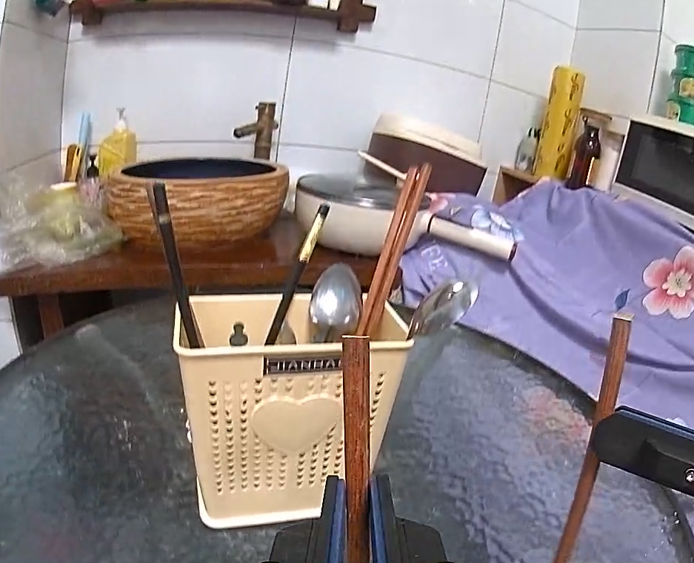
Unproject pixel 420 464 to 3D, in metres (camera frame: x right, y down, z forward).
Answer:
(0.067, 0.165, 0.385)

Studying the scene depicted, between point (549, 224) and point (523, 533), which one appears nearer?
point (523, 533)

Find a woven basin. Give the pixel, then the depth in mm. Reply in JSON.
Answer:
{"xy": [201, 198], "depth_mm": 766}

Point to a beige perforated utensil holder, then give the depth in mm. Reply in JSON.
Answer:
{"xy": [278, 413], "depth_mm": 262}

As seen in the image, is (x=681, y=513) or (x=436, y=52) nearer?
(x=681, y=513)

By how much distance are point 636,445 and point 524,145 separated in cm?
139.3

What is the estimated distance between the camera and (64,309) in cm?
75.5

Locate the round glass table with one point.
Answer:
(64, 465)

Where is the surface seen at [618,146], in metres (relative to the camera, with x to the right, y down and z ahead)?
(0.715, -0.401, 1.034)

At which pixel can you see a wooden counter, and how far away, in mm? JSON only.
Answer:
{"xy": [124, 273], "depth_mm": 739}

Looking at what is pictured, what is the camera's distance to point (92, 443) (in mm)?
349

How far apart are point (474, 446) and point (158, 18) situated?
3.888 ft

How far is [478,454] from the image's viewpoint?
15.95 inches

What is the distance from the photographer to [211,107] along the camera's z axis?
3.598ft

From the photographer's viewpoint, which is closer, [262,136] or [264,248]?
[264,248]

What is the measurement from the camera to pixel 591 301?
83.0 cm

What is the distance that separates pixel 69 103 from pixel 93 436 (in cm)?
100.5

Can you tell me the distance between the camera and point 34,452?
1.057 feet

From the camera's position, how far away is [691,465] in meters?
0.099

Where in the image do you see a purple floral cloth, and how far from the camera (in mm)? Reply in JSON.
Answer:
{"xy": [619, 302], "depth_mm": 829}

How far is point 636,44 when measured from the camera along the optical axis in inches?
39.74

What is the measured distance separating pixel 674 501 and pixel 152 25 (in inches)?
54.33

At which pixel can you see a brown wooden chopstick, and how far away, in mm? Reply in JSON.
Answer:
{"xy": [356, 434], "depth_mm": 108}
